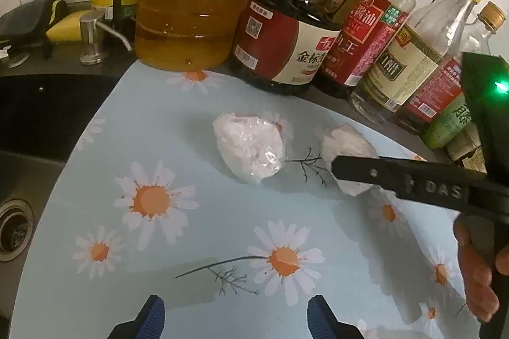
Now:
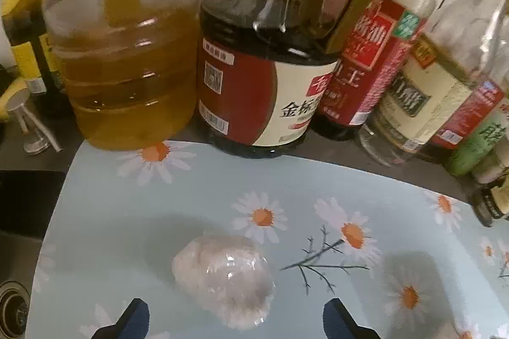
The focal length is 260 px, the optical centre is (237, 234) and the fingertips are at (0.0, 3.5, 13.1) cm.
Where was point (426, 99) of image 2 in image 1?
[403, 67]
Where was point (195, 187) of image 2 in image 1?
[226, 100]
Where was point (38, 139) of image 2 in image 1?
[94, 54]
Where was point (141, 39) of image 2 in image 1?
out of view
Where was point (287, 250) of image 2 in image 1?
[292, 150]
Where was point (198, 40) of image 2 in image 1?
[246, 2]
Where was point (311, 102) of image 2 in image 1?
[318, 55]
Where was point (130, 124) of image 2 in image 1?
[180, 50]
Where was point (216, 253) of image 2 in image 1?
[249, 118]
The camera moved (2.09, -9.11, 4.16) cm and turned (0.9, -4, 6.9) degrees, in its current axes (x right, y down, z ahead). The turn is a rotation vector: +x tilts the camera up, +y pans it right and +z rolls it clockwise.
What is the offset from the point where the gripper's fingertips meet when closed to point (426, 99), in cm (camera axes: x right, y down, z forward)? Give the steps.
In image 1: (403, 67)
Lens distortion: too large to triangulate
Depth ≈ 14.1 cm
Right of the camera ≈ 14.7 cm
Down from the camera ≈ -10.5 cm
From the fingertips = (right, down, depth) − fingertips = (14.7, -10.5, 14.1) − (0.0, 3.5, 13.1) = (14.7, -14.0, 1.0) cm
Between the fingers? no
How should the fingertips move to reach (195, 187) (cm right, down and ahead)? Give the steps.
In image 1: (226, 100)
Lens distortion: too large to triangulate
Depth ≈ 19.1 cm
Right of the camera ≈ -3.2 cm
Down from the camera ≈ -3.6 cm
From the fingertips = (right, down, depth) − fingertips = (-3.2, -3.6, 19.1) − (0.0, 3.5, 13.1) = (-3.2, -7.1, 6.0) cm
Between the fingers? no
